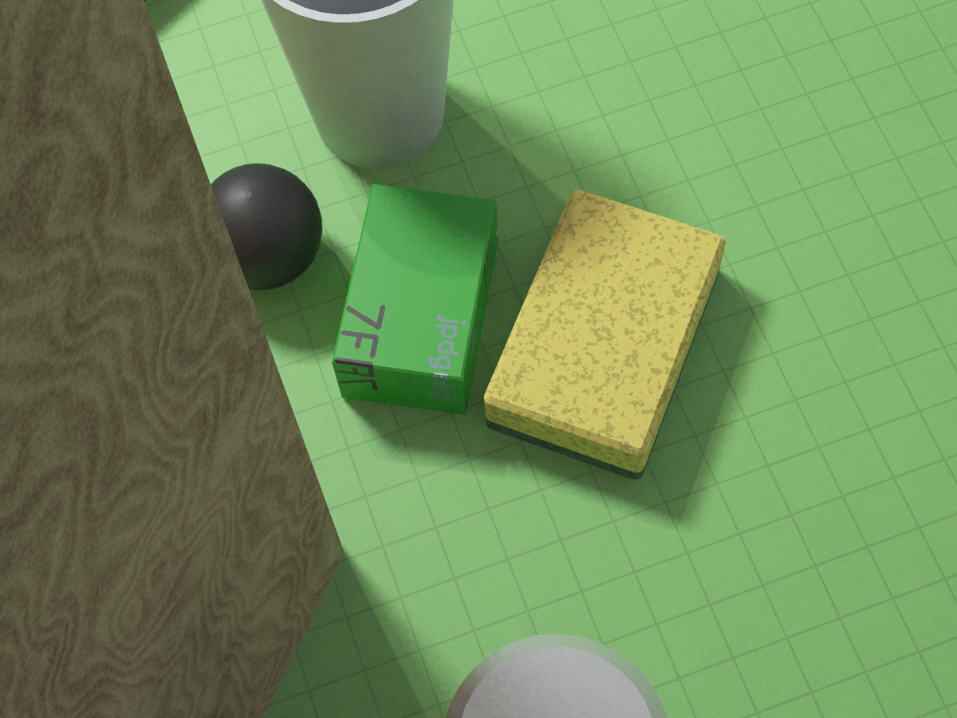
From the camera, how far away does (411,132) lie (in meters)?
0.561

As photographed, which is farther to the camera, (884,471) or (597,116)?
(597,116)

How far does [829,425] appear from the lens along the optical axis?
0.531 m

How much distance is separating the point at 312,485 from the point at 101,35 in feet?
0.738

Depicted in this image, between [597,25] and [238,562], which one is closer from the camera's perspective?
[238,562]

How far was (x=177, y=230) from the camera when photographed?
0.300m

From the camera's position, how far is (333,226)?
1.869 feet

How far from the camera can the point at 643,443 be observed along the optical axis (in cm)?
50.5

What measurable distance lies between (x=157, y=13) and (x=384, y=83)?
137 mm

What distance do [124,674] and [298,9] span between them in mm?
219

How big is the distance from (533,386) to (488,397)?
15 millimetres

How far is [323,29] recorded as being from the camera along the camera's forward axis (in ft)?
1.601

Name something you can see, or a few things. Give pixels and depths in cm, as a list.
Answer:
- sponge (604, 333): 52.1 cm

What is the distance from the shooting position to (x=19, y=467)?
0.895ft

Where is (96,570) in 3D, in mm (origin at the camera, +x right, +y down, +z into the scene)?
(-78, 43, 323)

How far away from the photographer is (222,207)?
20.73 inches

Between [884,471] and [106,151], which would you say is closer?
[106,151]

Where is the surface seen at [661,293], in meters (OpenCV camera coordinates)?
(0.061, -0.022, 0.527)
